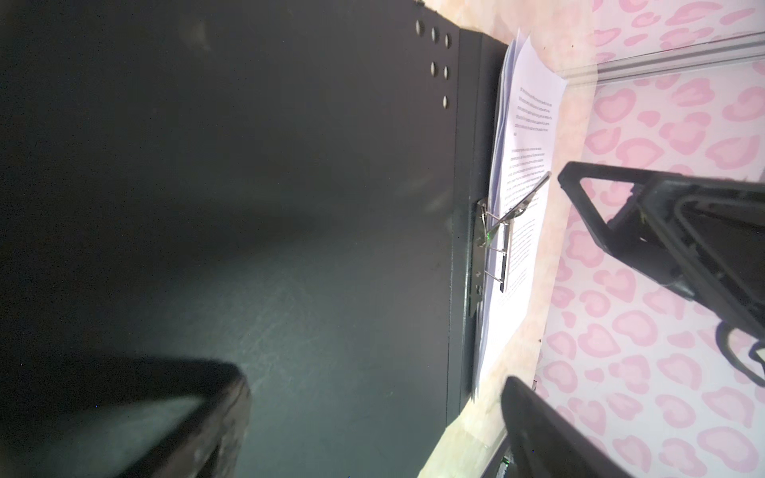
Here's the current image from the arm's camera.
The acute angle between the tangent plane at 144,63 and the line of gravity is 89°.
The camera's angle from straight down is 50°.
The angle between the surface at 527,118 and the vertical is 89°.
